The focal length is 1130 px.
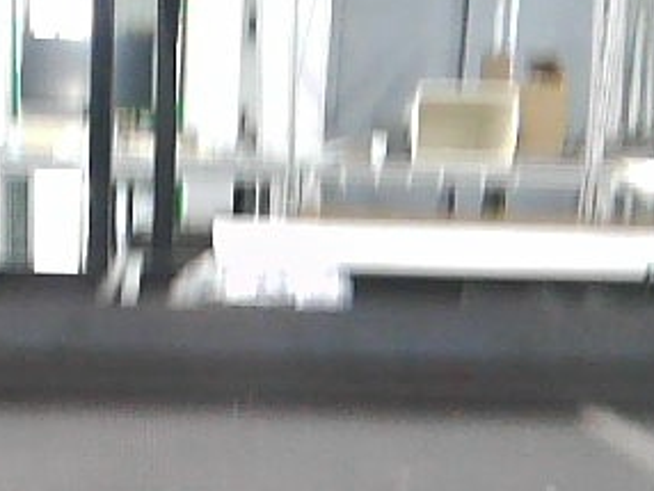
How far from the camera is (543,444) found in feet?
2.837

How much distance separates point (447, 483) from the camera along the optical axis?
2.518 feet

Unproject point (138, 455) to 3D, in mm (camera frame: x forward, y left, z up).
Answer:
(789, 134, -150)

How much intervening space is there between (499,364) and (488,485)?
19.1 centimetres

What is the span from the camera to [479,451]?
0.838 meters

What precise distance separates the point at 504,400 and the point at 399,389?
0.290 ft

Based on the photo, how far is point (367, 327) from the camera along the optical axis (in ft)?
3.035

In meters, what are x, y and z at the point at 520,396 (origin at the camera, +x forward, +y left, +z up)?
(0.953, -0.159, -0.126)

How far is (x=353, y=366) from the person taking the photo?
3.053 feet

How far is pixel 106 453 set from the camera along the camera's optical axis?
785mm

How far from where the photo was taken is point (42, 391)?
0.905 m

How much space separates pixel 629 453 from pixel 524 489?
5.24 inches

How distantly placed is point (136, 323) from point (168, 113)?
1048mm

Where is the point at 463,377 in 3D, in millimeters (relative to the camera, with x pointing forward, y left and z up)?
(943, -111, -110)

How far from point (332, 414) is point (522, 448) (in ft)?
0.507

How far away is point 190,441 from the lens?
2.704 ft

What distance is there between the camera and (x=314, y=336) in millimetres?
921
